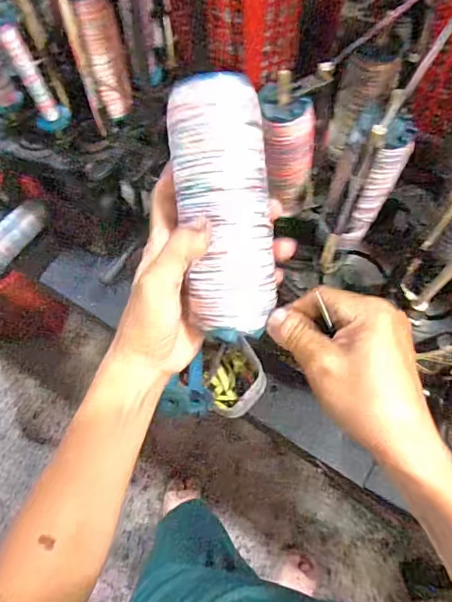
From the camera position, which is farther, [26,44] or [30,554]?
[26,44]

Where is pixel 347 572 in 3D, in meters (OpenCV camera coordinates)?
(0.287, 0.643, 1.074)

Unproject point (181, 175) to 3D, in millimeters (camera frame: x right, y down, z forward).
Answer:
(-27, -75, 264)

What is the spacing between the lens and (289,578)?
1012 millimetres

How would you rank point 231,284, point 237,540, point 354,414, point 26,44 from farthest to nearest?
point 237,540
point 26,44
point 231,284
point 354,414

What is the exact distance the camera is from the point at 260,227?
0.875 ft

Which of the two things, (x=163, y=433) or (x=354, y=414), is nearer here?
(x=354, y=414)

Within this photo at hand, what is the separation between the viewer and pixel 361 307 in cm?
25.1

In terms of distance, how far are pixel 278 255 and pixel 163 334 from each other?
0.306ft

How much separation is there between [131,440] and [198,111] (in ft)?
0.699

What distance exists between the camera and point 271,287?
0.279 metres

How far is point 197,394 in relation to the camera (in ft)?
1.754

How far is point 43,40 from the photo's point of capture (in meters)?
0.527

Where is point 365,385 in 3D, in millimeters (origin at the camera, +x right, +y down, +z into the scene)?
(74, 45, 240)

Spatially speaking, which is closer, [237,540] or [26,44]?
[26,44]

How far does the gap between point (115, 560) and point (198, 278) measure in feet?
3.463

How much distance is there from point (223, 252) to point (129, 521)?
3.497 feet

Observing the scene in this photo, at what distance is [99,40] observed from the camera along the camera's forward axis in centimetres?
50.5

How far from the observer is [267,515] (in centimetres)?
113.7

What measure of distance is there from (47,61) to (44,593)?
1.820 ft

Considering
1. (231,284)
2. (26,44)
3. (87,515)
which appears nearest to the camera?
(231,284)

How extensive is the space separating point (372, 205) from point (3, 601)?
1.377 feet

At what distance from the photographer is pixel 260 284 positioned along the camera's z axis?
27.1cm
